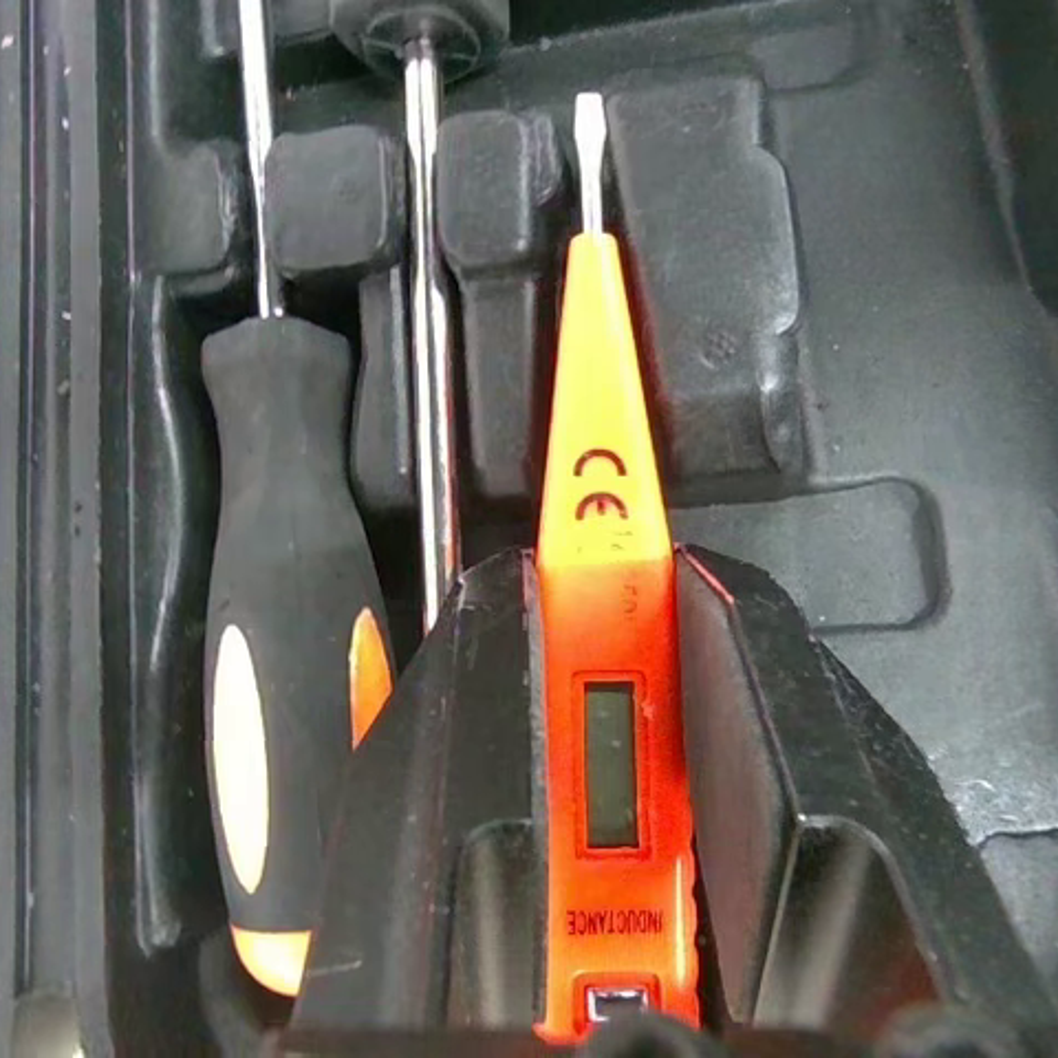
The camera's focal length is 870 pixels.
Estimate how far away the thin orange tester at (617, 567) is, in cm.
9.7
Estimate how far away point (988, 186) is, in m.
0.110
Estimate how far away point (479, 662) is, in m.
0.078
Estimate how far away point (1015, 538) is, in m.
0.106
